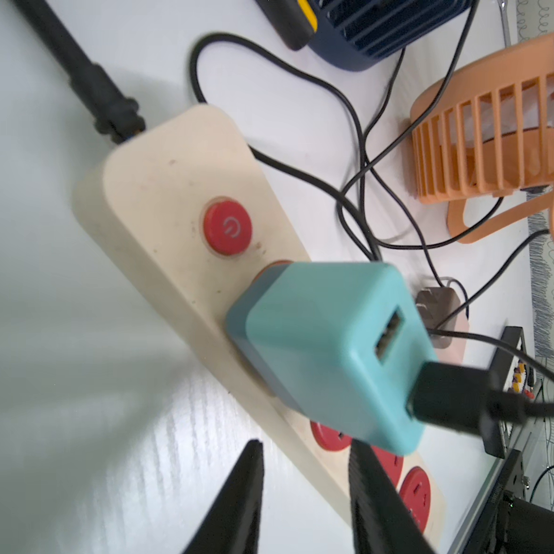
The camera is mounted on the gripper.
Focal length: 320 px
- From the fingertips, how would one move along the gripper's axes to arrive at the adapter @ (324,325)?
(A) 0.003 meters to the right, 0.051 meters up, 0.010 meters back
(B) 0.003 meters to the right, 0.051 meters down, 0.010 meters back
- A
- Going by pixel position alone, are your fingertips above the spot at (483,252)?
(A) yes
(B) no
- B
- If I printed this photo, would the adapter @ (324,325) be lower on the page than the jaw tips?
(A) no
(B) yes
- A
